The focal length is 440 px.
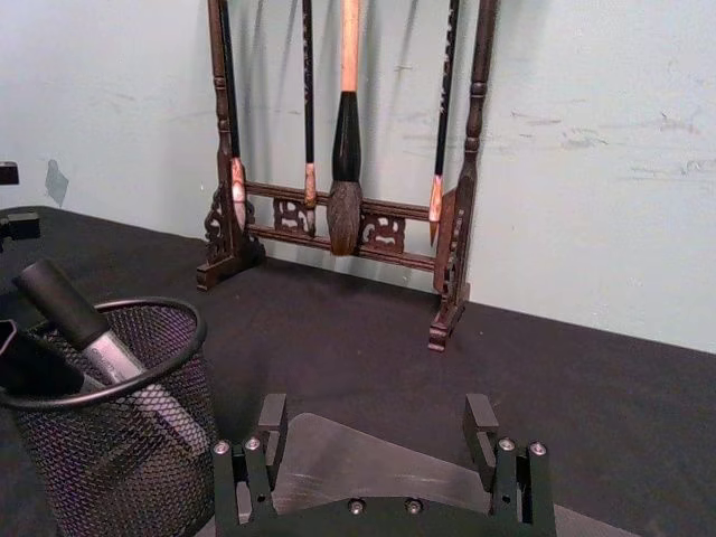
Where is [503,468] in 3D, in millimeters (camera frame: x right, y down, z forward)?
(44, 59, 130)

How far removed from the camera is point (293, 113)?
18.51 inches

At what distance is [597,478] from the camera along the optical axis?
0.247 metres

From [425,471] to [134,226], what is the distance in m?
0.574

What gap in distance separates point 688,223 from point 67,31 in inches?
29.42

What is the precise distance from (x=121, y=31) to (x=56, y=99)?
0.616 feet

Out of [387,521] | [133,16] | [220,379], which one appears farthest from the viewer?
[133,16]

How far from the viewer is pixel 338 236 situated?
0.392 metres

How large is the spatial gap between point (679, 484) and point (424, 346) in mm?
185

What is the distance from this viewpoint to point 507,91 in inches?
14.49

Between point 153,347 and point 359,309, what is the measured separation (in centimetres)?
21.8

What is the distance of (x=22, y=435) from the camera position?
0.176 meters

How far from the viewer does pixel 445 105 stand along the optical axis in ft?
1.088

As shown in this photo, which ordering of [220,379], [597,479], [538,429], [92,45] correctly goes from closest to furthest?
[597,479], [538,429], [220,379], [92,45]

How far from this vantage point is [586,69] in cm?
33.7

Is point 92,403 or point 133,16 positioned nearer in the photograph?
point 92,403

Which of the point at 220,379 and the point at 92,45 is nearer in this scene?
the point at 220,379

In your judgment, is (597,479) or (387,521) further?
(597,479)

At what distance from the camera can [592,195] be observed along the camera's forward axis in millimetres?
365

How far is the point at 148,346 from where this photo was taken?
24.3 cm

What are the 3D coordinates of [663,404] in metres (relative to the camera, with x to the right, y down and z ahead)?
(0.216, 0.095, 0.305)

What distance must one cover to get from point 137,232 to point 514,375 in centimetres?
54.3

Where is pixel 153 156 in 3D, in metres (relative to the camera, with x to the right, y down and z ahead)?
(-0.273, -0.153, 0.593)
